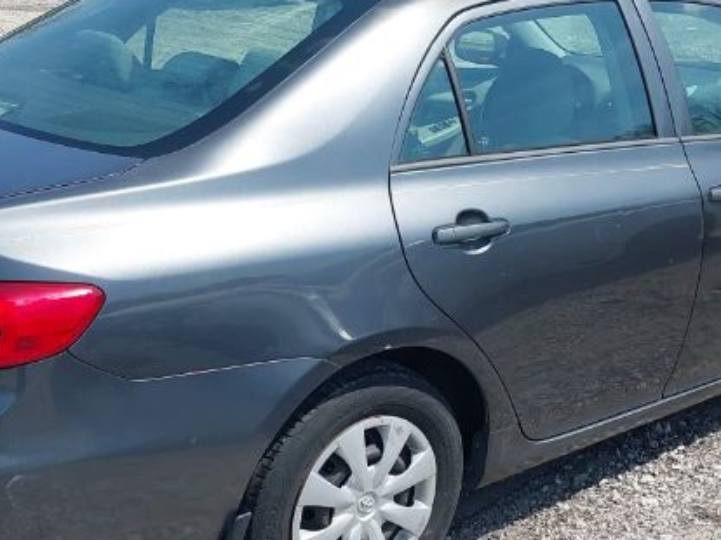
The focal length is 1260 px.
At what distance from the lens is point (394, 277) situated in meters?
3.12

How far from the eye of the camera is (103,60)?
3635 millimetres

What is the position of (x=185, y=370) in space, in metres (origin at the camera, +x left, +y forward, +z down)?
(0.39, 2.79, 0.22)

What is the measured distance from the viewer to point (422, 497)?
11.1ft

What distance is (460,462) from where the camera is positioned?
11.3 feet

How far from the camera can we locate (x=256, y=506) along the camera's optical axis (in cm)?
300

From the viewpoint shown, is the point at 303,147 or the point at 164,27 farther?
the point at 164,27

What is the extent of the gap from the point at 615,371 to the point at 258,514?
1.33 m

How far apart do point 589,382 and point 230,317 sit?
1348 mm

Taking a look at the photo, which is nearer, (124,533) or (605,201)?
(124,533)

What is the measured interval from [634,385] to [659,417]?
0.79ft

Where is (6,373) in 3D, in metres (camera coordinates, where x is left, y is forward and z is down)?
(0.74, 2.62, 0.22)

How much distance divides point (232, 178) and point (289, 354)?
434 millimetres

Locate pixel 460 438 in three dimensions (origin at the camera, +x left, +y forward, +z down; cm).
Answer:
(-27, 343, 46)

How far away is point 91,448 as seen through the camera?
2706mm

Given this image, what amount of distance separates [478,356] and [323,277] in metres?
0.59

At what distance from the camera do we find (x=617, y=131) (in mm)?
3814

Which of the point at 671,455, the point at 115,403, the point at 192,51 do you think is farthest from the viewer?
the point at 671,455

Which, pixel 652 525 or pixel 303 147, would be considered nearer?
pixel 303 147

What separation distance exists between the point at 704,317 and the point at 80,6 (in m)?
2.24

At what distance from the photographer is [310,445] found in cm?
303

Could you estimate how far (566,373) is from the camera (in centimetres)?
365

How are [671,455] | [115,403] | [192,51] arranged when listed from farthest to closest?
1. [671,455]
2. [192,51]
3. [115,403]
